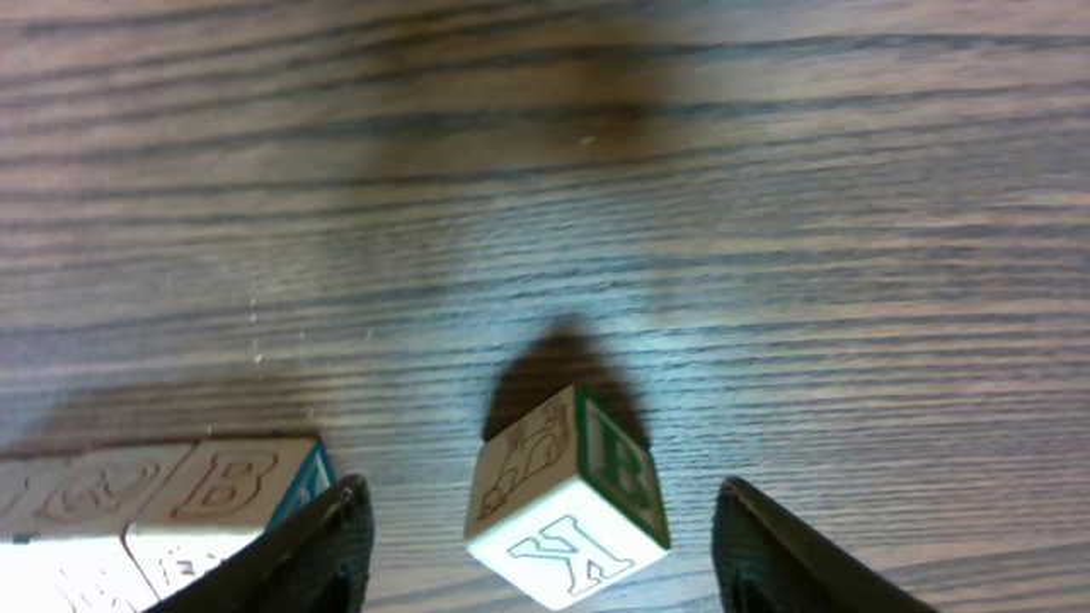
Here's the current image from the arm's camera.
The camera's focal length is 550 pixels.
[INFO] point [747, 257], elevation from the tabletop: 0 mm
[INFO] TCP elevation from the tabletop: 35 mm
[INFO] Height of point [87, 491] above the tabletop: 16 mm
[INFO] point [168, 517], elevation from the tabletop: 25 mm
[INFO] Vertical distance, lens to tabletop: 103 mm
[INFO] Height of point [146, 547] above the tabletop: 30 mm
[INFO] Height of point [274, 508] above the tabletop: 23 mm
